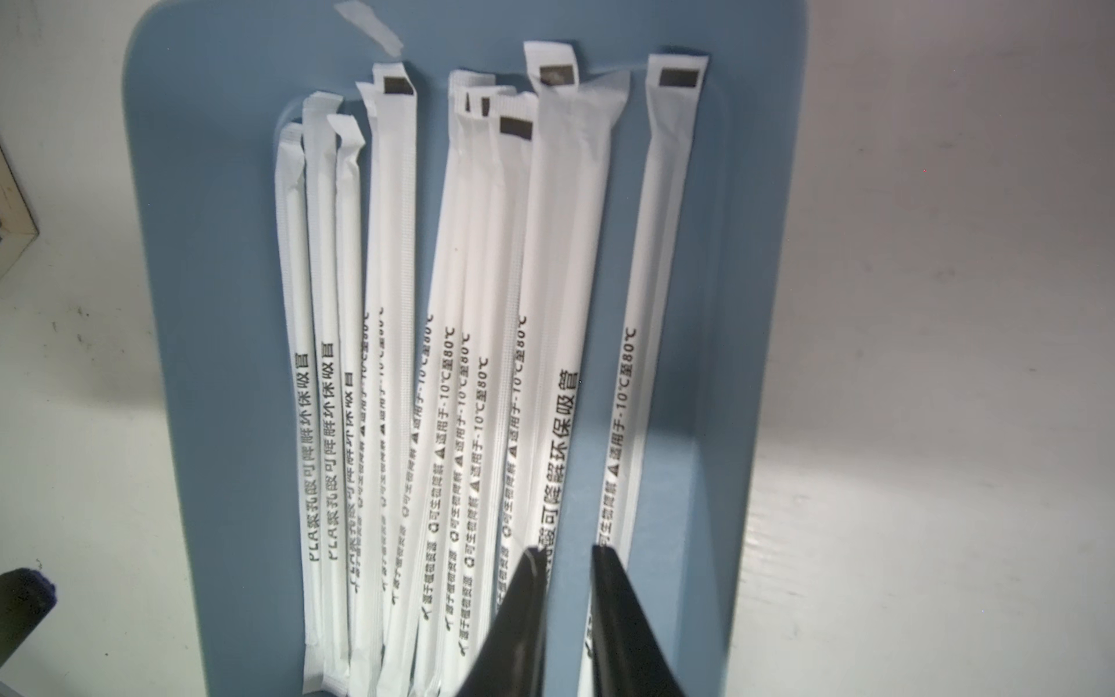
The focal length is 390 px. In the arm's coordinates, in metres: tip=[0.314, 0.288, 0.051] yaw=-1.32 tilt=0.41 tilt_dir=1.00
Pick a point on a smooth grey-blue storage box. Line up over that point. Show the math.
Smooth grey-blue storage box: pixel (226, 61)
Going straight down, the gripper lands at: (591, 489)
Offset right in the picture ≈ -0.116 m
Offset up in the picture ≈ 0.128 m
Picture right, in the arm's axes = (cos(yaw), sin(yaw)) = (cos(-1.32), sin(-1.32)) = (0.248, -0.969)
Picture up, in the arm's axes = (-sin(yaw), cos(yaw)) = (0.969, 0.248)
Move = offset right × picture right + offset up × picture up = -0.116 × (0.248, -0.969) + 0.128 × (0.969, 0.248) = (0.095, 0.144) m
New position = tip + move = (0.314, 0.288) + (0.095, 0.144) = (0.409, 0.432) m
Distance to move = √(0.095² + 0.144²) = 0.173 m
Lined up already (within 0.02 m)? 0.173 ≥ 0.02, so no
